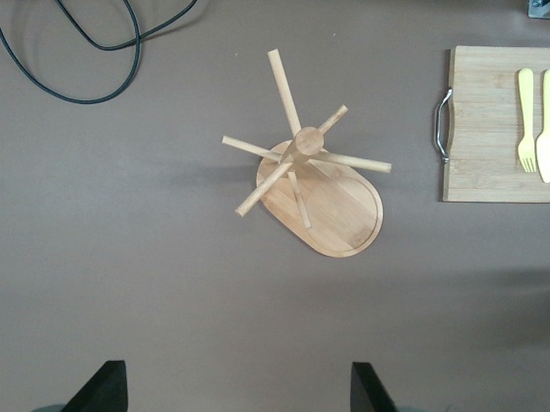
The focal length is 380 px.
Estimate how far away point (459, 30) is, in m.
0.59
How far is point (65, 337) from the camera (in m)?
0.62
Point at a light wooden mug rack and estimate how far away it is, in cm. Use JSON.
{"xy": [326, 202], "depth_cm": 60.5}
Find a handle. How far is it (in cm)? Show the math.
Pixel: (525, 76)
Edge pixels: (525, 68), (525, 135)
Apparent span = 135 − 68 = 67 px
Actual span ≈ 10.1 cm
Depth = focal length × actual span ÷ apparent span = 380 × 10.1 ÷ 67 = 57.3 cm
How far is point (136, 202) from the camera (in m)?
0.60
